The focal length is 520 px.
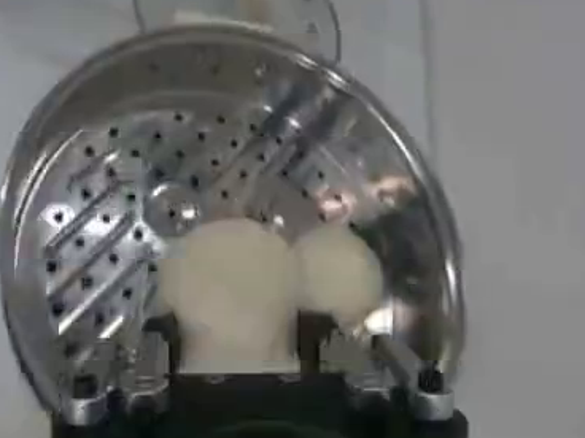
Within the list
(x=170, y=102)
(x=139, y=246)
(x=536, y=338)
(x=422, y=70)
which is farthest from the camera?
(x=422, y=70)

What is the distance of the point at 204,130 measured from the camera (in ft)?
1.303

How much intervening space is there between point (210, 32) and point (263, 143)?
10.0cm

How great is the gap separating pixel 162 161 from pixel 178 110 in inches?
1.83

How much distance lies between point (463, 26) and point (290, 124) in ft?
1.303

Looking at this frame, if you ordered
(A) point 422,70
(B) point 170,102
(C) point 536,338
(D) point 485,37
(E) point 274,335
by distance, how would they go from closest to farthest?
1. (E) point 274,335
2. (B) point 170,102
3. (C) point 536,338
4. (D) point 485,37
5. (A) point 422,70

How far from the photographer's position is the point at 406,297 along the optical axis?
14.63 inches

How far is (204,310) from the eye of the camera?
0.199 m

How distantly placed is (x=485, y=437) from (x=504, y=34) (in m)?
0.434

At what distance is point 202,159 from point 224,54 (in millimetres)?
79

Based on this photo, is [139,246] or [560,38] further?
[560,38]

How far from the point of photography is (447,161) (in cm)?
68.0

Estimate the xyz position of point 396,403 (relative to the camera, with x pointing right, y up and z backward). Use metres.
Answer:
(0.024, -0.045, -0.132)

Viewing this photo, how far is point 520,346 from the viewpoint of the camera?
1.758ft

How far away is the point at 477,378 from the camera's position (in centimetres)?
57.7

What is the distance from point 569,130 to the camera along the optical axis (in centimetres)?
50.9

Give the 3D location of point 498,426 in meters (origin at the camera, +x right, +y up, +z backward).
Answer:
(0.198, -0.203, -0.546)

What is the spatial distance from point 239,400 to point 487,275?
507mm

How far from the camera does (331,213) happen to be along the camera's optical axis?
1.366ft

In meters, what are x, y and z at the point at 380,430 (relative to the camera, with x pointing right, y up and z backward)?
(0.020, -0.049, -0.125)

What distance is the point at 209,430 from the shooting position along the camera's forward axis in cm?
11.4

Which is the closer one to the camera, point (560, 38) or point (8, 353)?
point (8, 353)
